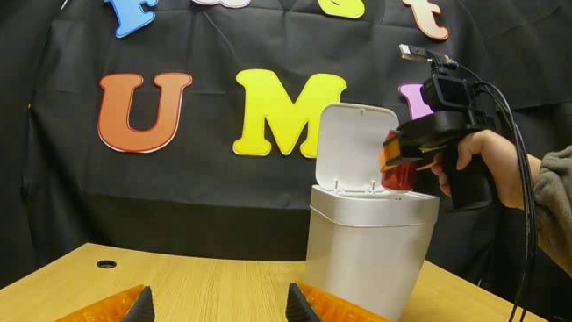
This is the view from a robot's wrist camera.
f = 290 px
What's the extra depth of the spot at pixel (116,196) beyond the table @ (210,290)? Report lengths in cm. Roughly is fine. 18
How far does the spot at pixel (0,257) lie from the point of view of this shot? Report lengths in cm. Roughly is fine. 44
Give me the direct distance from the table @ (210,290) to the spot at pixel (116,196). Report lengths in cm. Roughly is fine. 43
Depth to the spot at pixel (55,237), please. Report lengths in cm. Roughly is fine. 63
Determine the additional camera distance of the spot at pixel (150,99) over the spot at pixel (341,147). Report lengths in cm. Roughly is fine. 19
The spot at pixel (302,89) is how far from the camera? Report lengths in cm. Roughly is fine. 83
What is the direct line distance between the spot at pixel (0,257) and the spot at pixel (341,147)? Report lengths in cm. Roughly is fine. 98
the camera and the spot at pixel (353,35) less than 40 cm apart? no
